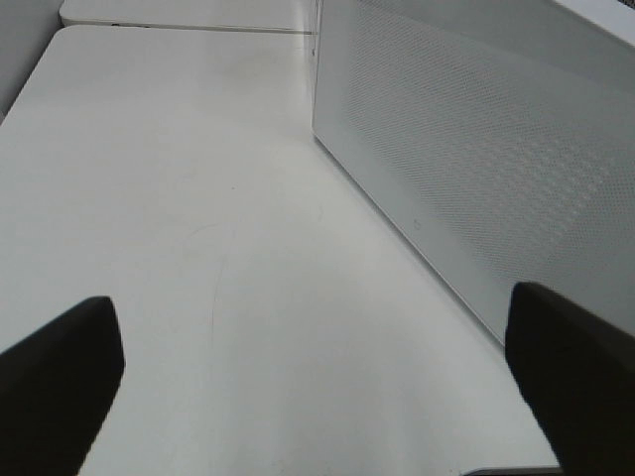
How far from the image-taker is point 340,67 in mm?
454

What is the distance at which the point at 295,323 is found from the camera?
1.303 feet

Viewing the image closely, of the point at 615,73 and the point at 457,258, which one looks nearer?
the point at 615,73

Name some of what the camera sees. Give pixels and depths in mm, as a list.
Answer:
- perforated white panel [476,149]: 337 mm

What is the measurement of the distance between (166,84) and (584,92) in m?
0.488

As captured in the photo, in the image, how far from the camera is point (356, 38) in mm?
417

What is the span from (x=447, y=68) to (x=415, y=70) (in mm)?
35

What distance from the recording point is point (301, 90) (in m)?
0.613

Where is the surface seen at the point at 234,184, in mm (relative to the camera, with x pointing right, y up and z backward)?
(-83, 32, -498)

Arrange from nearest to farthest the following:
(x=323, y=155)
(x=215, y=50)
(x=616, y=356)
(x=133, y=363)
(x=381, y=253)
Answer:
(x=616, y=356) → (x=133, y=363) → (x=381, y=253) → (x=323, y=155) → (x=215, y=50)

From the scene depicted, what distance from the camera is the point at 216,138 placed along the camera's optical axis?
0.545 m

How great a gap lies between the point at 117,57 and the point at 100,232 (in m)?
0.300

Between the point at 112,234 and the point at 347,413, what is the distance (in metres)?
0.260

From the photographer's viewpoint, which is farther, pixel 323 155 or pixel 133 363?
pixel 323 155

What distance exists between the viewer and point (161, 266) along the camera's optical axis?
1.402 ft

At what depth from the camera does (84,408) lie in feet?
0.342

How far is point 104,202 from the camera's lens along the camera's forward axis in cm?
47.3

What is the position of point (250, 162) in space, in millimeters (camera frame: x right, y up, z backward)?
(-70, 58, -522)
